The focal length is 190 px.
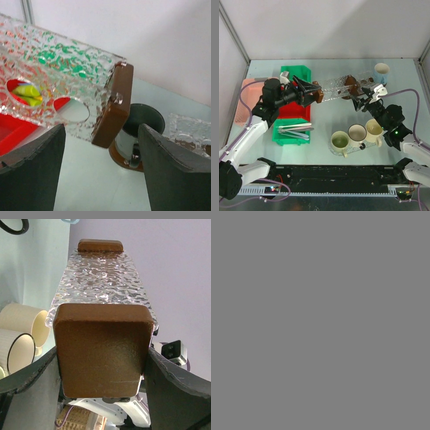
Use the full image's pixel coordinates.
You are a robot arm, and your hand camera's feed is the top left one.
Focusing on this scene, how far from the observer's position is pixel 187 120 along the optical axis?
0.37 metres

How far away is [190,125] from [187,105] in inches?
8.65

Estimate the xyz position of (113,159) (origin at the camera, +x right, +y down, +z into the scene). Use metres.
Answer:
(0.017, 0.120, 0.417)

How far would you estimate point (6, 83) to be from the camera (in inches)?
6.38

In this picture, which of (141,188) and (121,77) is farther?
(141,188)

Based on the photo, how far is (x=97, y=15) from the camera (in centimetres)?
63.9

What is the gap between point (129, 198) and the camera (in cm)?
35.8

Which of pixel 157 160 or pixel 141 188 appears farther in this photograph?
pixel 141 188

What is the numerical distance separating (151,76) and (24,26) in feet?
1.72

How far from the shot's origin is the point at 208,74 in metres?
0.55

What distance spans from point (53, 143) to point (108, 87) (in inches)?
3.97

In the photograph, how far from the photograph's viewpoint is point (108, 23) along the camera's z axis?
632 millimetres

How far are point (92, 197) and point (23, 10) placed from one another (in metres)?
0.79

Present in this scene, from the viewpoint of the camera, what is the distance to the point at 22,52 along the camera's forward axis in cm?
20.1

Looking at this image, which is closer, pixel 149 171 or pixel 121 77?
pixel 149 171

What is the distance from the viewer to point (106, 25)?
64.0 cm

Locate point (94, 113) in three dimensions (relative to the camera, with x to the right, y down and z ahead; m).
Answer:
(-0.010, 0.007, 0.170)

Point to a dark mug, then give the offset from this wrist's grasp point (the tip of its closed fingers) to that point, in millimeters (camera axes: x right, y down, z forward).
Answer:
(143,115), offset (82, 3, 246)
